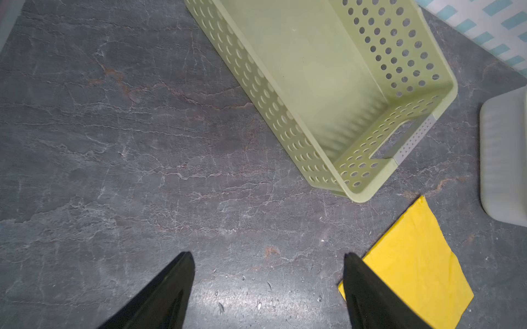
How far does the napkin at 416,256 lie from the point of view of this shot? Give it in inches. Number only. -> 11.3
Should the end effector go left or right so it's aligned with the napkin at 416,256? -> right
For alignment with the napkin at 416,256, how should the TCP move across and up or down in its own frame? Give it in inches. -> right: 9.3; down: 6.7
